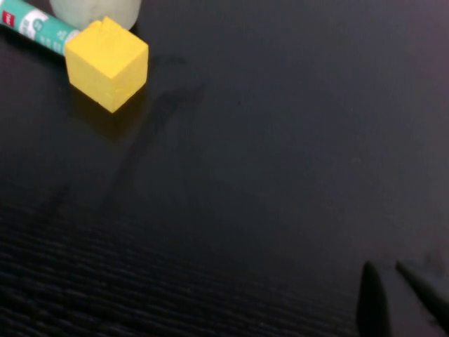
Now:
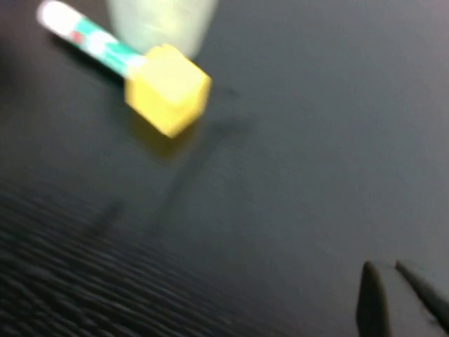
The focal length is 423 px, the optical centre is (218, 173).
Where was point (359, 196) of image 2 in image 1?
[318, 153]
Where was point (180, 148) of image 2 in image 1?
[127, 124]
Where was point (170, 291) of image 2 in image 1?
[127, 271]
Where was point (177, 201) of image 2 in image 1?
[128, 180]
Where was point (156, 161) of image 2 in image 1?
[101, 140]
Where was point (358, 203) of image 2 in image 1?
[318, 161]
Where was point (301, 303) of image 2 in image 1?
[264, 267]
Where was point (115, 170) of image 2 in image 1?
[58, 154]
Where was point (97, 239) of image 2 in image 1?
[44, 227]
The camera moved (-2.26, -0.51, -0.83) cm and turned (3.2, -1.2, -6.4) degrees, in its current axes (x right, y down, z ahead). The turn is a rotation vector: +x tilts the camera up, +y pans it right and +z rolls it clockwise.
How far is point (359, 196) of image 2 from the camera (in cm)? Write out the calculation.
Same point in image 1: (318, 153)
Lens distortion: small
With the camera's turn undone = (318, 153) rotated by (-3.2, 1.2, 6.4) degrees = (328, 188)
Parallax in x = 328 - 359 = -31 px
Pixels from centre = 328 - 218 = 110 px
Depth = (focal length · move right - pixels from centre · move ahead) / parallax = (423 · (-2.26) - 110 · (-0.83)) / (-31) = (-955.98 - (-91.3)) / (-31) = -864.68 / (-31) = 27.9 cm
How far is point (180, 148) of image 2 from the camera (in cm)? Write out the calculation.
Same point in image 1: (127, 124)
Lens distortion: small
With the camera's turn undone = (127, 124) rotated by (-3.2, 1.2, 6.4) degrees = (141, 139)
Parallax in x = 141 - 180 = -39 px
Pixels from centre = 141 - 218 = -77 px
Depth = (focal length · move right - pixels from centre · move ahead) / parallax = (423 · (-2.26) - (-77) · (-0.83)) / (-39) = (-955.98 - 63.91) / (-39) = -1019.89 / (-39) = 26.2 cm
